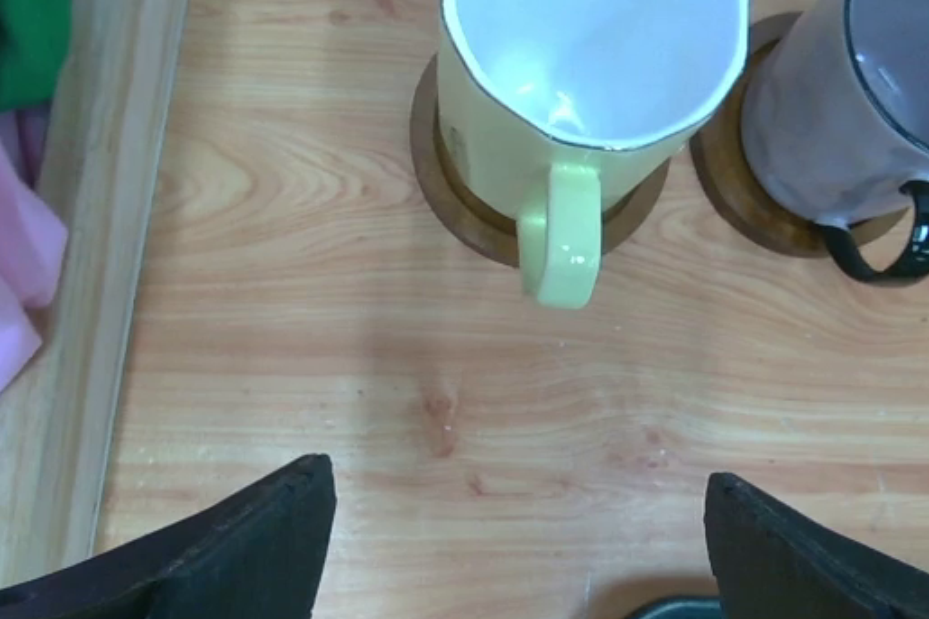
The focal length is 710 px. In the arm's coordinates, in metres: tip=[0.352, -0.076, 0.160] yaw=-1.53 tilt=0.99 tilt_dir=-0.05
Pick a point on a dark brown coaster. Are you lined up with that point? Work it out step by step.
Dark brown coaster: pixel (466, 215)
Going straight down, the gripper lands at: (470, 476)
Error right in the image ≈ -0.006 m
Error up in the image ≈ 0.104 m
Image right, in the arm's axes = (cos(yaw), sin(yaw)) = (cos(-1.53), sin(-1.53)) = (0.041, -0.999)
Image up, in the arm's axes = (-sin(yaw), cos(yaw)) = (0.999, 0.041)
Move = error right × image right + error up × image up = -0.006 × (0.041, -0.999) + 0.104 × (0.999, 0.041) = (0.104, 0.010) m
Target = tip + move = (0.352, -0.076) + (0.104, 0.010) = (0.456, -0.066) m
Length of the move = √(0.104² + 0.010²) = 0.104 m
Lined up (within 0.02 m)? 0.104 ≥ 0.02, so no
